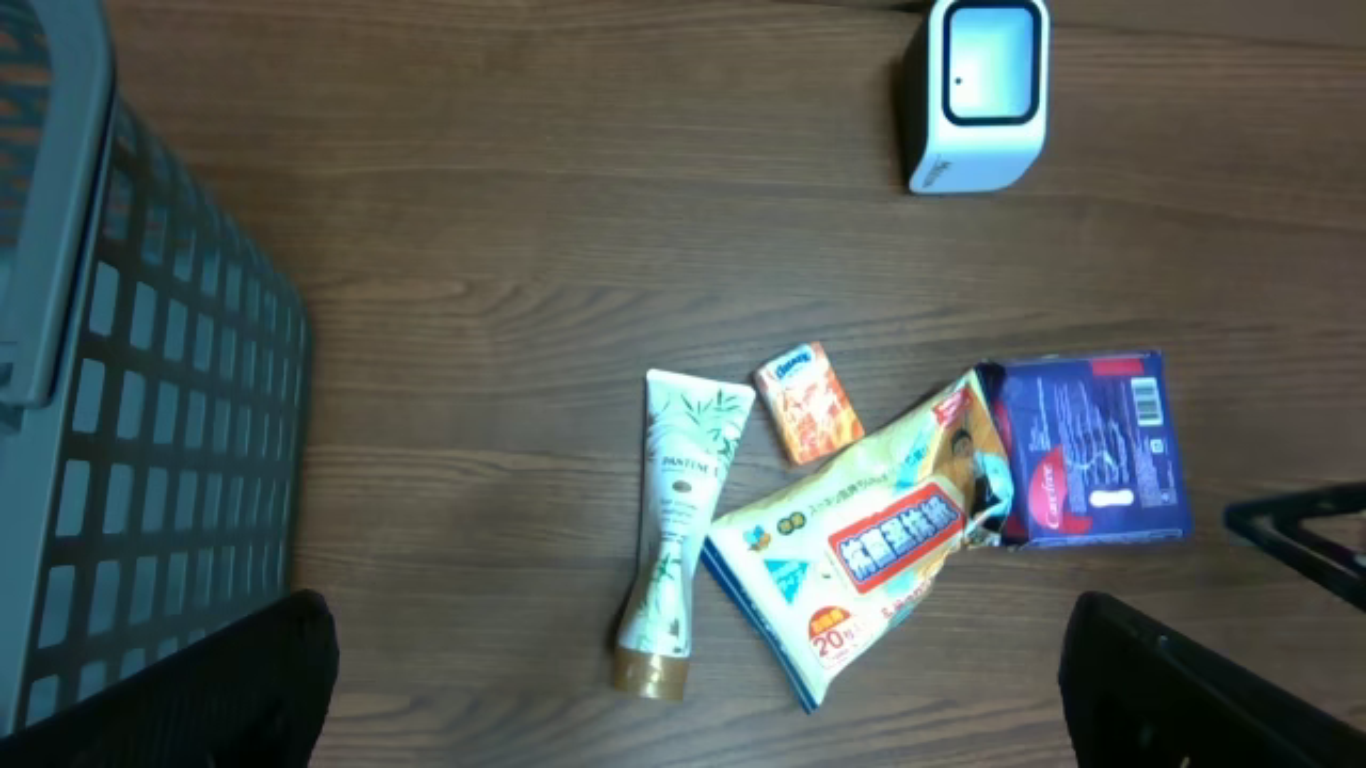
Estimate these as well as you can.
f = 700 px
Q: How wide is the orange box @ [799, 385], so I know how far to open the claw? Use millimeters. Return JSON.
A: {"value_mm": 52}
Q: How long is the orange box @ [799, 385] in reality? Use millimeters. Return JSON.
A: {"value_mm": 74}
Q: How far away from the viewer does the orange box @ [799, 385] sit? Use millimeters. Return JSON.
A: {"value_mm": 484}
